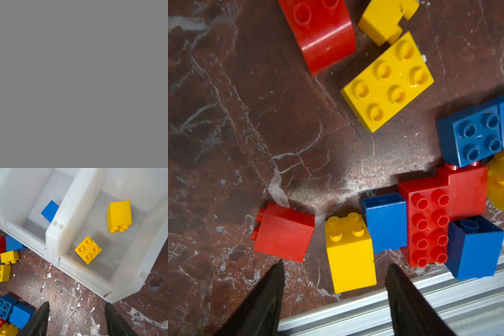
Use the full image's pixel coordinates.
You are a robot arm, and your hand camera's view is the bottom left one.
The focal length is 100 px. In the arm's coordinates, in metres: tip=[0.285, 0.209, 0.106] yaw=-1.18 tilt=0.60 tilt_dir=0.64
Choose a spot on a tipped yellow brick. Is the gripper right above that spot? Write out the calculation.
Tipped yellow brick: at (119, 214)
Spot straight below the gripper: (82, 284)
Gap right in the picture: about 0.066 m
Gap up in the picture: about 0.116 m
Picture right, in the arm's axes = (cos(yaw), sin(yaw)) = (cos(-1.18), sin(-1.18)) = (0.381, -0.925)
Picture up, in the arm's axes = (-sin(yaw), cos(yaw)) = (0.925, 0.381)
Move = gap right * picture right + gap up * picture up = 0.066 * (0.381, -0.925) + 0.116 * (0.925, 0.381) = (0.132, -0.017) m
Target = tip + move = (0.285, 0.209) + (0.132, -0.017) = (0.417, 0.192) m
Distance to move = sqrt(0.132^2 + (-0.017)^2) = 0.133 m
Lined up (within 0.02 m)? 0.133 >= 0.02, so no
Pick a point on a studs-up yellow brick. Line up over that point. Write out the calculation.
Studs-up yellow brick: at (88, 249)
Spot straight below the gripper: (82, 284)
Gap right in the picture: about 0.013 m
Gap up in the picture: about 0.061 m
Picture right, in the arm's axes = (cos(yaw), sin(yaw)) = (cos(-1.18), sin(-1.18)) = (0.381, -0.925)
Picture up, in the arm's axes = (-sin(yaw), cos(yaw)) = (0.925, 0.381)
Move = gap right * picture right + gap up * picture up = 0.013 * (0.381, -0.925) + 0.061 * (0.925, 0.381) = (0.061, 0.011) m
Target = tip + move = (0.285, 0.209) + (0.061, 0.011) = (0.346, 0.220) m
Distance to move = sqrt(0.061^2 + 0.011^2) = 0.062 m
Already lined up (within 0.02 m)? 0.062 >= 0.02, so no
